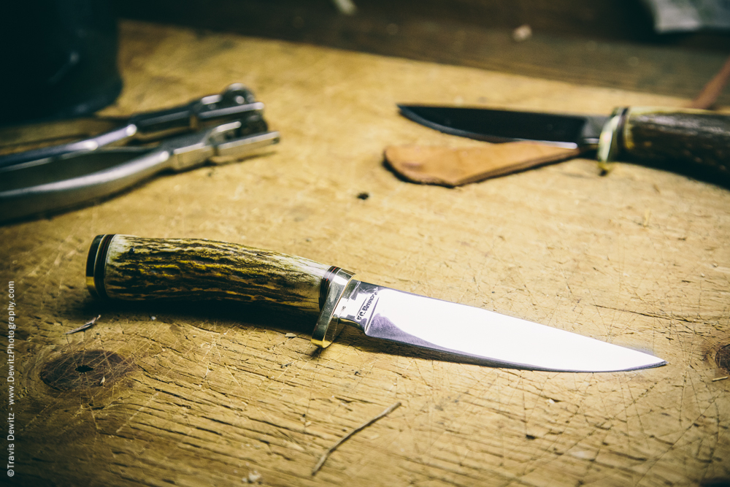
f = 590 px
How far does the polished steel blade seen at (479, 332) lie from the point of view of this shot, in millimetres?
around 207 millimeters

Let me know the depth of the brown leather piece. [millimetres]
around 288 millimeters

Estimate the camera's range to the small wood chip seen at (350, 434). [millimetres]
around 191 millimeters

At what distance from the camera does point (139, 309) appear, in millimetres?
around 230 millimeters

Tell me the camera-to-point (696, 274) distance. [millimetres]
around 236 millimeters

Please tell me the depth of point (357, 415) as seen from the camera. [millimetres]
around 196 millimeters

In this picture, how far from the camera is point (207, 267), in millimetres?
around 215 millimeters

